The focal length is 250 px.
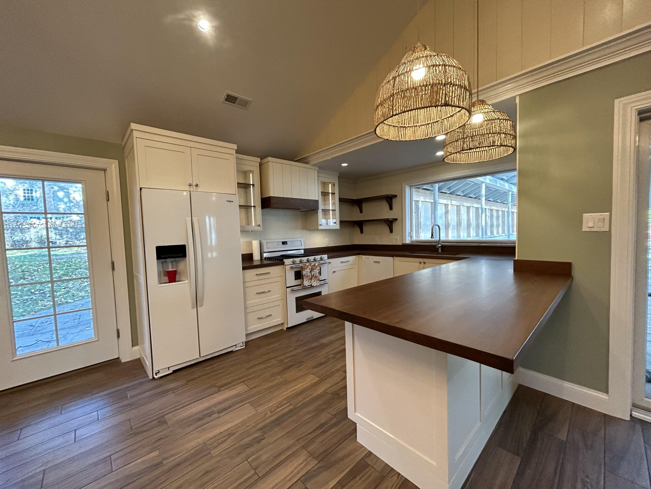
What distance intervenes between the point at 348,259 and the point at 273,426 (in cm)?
275

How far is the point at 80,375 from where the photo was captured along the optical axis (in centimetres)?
243

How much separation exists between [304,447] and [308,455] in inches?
2.4

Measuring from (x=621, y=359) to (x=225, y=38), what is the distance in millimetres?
3760

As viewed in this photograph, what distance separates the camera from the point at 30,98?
203 cm

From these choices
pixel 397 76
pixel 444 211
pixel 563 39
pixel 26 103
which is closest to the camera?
pixel 397 76

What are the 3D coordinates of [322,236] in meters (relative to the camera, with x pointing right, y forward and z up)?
(-0.06, 4.56, 0.14)

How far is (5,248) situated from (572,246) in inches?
177

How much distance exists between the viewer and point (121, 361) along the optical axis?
269 cm

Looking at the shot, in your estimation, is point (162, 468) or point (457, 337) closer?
point (457, 337)

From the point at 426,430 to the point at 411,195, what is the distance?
3653 mm

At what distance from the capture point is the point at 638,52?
1.50 meters

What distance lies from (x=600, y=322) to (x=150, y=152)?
3701mm

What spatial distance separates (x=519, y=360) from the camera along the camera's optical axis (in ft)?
2.27

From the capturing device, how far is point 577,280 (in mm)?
1766

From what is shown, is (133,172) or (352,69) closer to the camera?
(133,172)

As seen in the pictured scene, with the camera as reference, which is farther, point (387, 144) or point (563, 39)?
point (387, 144)

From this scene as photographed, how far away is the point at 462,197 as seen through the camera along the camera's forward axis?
3.83 m

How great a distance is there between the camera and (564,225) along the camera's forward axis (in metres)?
1.79

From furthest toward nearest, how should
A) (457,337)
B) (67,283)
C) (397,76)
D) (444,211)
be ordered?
(444,211) > (67,283) > (397,76) > (457,337)

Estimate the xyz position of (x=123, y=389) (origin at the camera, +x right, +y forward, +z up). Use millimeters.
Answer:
(-1729, 2174, -1241)

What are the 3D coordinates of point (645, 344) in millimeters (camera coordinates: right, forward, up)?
(2093, 1657, -652)

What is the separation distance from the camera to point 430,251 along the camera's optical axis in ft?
13.0
